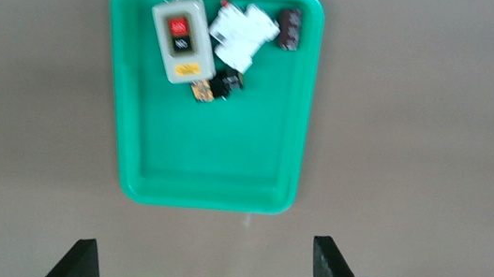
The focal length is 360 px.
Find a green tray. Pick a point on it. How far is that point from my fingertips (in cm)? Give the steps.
Where the fingertips would meet: pixel (207, 244), depth: about 16.4 cm
Green tray: pixel (229, 154), depth: about 55.0 cm
Ahead = object depth - fingertip depth = 55.0 - 16.4 = 38.6 cm
Right of the fingertips: about 0.8 cm
Down from the fingertips: about 1.0 cm
Total distance = sqrt(ahead^2 + right^2 + down^2) = sqrt(38.6^2 + 0.8^2 + 1.0^2) = 38.6 cm
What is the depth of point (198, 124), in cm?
53.3
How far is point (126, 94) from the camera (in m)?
0.491
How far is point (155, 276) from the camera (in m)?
0.655
